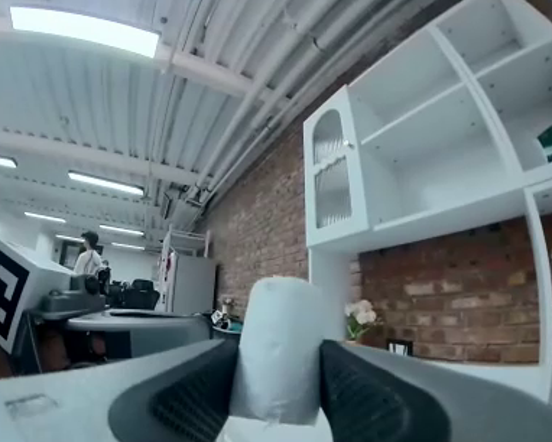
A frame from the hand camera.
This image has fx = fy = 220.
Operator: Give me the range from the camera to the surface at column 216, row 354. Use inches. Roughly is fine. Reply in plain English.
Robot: From where the picture was taken, the surface at column 216, row 354 is about 3 inches away.
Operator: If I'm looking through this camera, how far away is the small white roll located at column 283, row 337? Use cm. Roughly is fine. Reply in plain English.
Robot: The small white roll located at column 283, row 337 lies at roughly 9 centimeters from the camera.
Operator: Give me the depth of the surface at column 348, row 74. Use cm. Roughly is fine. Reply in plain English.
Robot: Along the camera's viewing axis, the surface at column 348, row 74 is 139 centimeters out.
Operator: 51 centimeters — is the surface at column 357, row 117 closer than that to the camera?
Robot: No.
